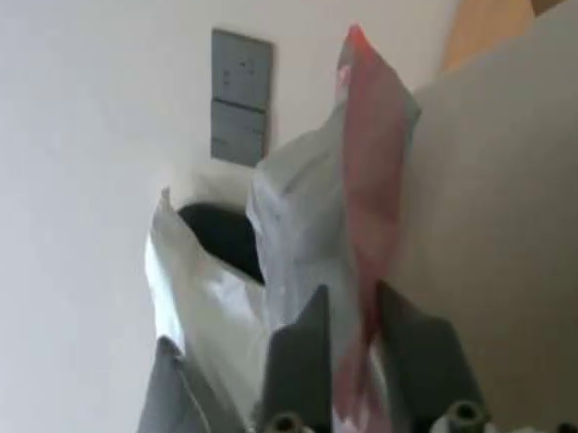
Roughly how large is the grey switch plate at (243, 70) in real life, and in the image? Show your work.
Real size ≈ 9.1 cm
Edges: (212, 68), (271, 72)
Size in pixels = √((271 - 212)² + (72 - 68)²) = 59 px
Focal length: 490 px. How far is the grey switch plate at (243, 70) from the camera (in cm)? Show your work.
Distance = focal length · real size / size in pixels = 490 · 9.1 / 59 = 75.6 cm
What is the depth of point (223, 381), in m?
0.811
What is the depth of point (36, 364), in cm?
124.3
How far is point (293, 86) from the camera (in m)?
0.747
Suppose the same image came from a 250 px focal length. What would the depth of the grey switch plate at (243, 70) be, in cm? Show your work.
Distance = focal length · real size / size in pixels = 250 · 9.1 / 59 = 38.6 cm
